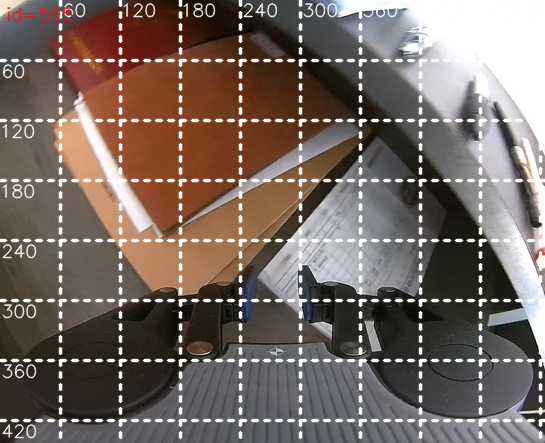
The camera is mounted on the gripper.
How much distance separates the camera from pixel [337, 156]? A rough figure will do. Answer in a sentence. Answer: The camera is 23 cm from pixel [337, 156].
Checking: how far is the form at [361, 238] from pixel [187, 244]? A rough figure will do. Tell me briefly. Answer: Around 14 cm.
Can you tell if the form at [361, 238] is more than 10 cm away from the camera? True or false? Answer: true
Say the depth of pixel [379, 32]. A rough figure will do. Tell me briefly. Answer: Depth: 9 cm.
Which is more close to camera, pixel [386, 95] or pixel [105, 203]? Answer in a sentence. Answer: Pixel [386, 95] is the nearer one.
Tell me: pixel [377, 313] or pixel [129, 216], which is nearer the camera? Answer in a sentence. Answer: I'd say pixel [377, 313].
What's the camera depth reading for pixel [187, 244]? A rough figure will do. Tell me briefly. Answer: Estimated at 17 cm.
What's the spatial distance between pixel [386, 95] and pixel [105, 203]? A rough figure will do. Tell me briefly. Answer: Roughly 18 cm.
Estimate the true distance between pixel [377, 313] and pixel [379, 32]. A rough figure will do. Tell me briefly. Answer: Approximately 12 cm.
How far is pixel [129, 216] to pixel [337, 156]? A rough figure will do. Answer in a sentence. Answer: It comes to 18 cm.
